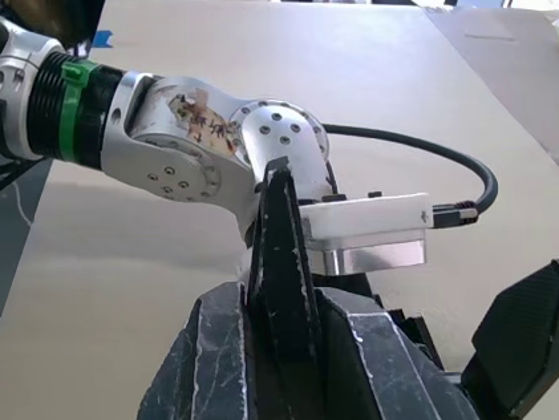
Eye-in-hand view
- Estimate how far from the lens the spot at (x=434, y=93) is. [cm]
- 50.9 cm
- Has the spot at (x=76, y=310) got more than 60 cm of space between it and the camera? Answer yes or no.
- no
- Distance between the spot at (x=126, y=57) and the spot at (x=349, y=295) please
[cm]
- 48.5 cm
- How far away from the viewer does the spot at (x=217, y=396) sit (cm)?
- 6.1 cm
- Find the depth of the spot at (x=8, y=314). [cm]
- 26.9 cm
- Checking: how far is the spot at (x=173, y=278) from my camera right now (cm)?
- 30.2 cm
